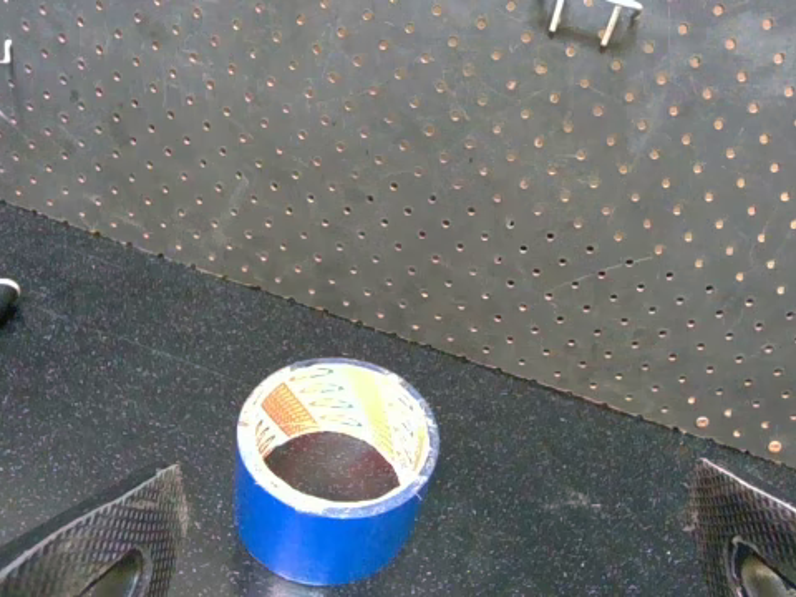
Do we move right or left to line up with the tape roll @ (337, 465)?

left

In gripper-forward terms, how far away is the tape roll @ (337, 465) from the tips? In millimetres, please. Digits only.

136

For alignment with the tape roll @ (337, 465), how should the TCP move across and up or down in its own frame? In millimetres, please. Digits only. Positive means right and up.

-56, -136

